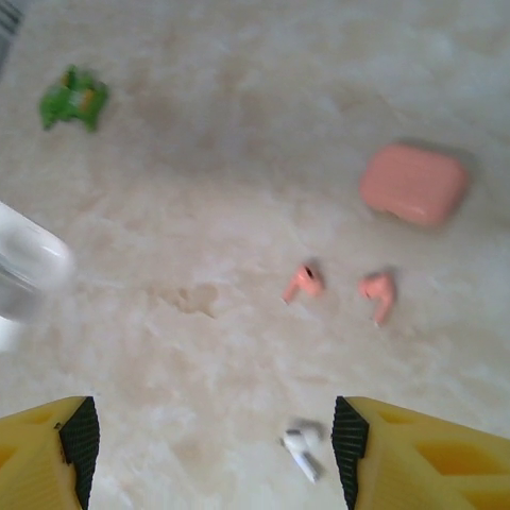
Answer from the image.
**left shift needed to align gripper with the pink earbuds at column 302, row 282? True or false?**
False.

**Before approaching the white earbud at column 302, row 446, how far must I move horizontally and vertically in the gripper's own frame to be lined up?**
The alignment correction needed for the white earbud at column 302, row 446 in the gripper frame is 5.4 centimeters right and 14.3 centimeters down.

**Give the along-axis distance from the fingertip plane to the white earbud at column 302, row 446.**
11.2 centimeters or so.

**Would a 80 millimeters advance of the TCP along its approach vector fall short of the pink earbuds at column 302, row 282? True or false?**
True.

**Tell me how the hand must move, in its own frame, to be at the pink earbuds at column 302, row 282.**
Shift 6.1 centimeters right, 6.6 centimeters down and 18.2 centimeters forward.

